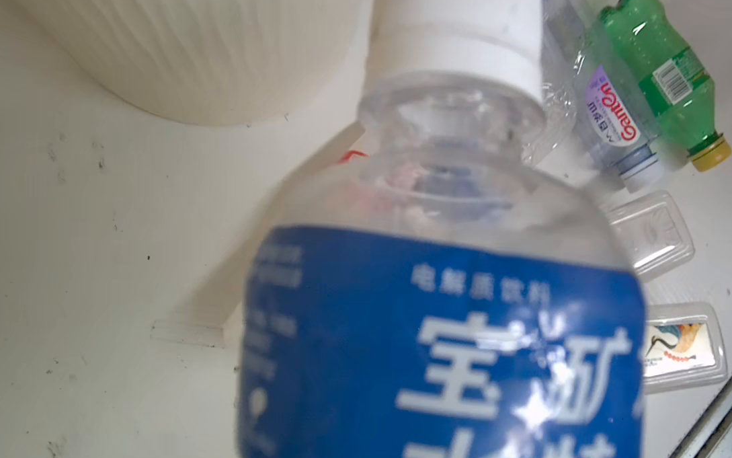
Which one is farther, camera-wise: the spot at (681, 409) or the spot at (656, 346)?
spot at (681, 409)

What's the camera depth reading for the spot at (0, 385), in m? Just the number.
0.305

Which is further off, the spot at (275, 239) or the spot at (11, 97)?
spot at (11, 97)

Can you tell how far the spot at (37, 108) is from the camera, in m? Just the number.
0.347

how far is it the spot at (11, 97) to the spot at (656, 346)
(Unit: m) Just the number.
0.468

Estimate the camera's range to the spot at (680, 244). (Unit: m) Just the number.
0.304

